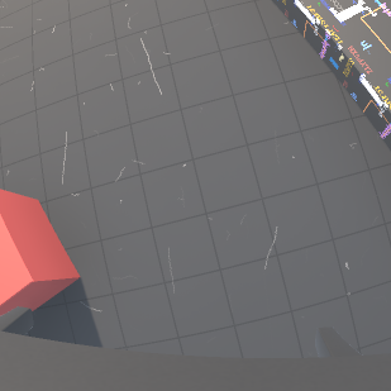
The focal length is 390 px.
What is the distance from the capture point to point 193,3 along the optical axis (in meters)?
0.213

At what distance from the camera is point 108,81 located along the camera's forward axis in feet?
0.698

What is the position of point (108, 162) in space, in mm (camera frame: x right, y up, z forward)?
(-47, 18, 205)

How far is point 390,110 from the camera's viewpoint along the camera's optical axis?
160mm

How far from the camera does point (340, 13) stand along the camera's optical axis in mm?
170

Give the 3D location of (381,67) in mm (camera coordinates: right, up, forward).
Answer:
(88, 61, 163)

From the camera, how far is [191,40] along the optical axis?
209 mm

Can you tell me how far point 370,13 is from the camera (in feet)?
0.551

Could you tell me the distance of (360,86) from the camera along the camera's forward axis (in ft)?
0.569

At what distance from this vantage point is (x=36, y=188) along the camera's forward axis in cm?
21.0

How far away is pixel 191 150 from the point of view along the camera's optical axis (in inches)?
7.81
